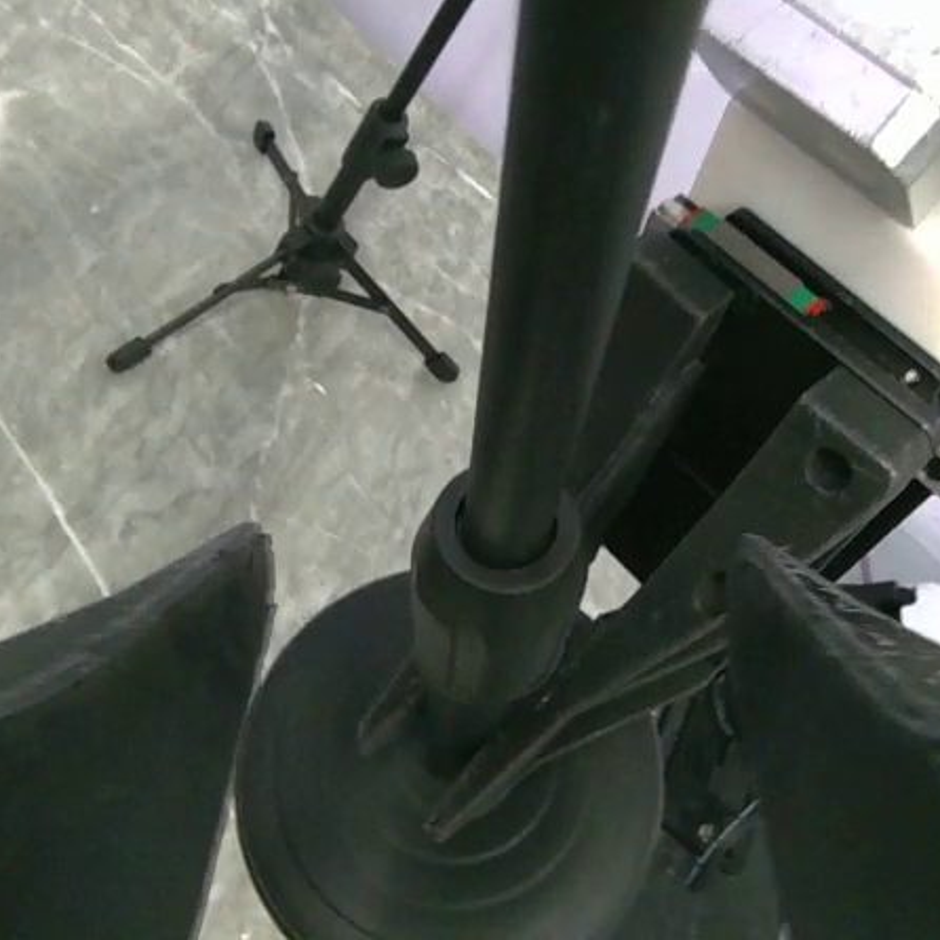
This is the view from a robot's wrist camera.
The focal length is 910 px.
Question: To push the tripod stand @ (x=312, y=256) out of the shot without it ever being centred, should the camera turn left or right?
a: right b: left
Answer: a

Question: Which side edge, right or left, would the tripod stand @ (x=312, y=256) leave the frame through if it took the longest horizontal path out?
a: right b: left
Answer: a

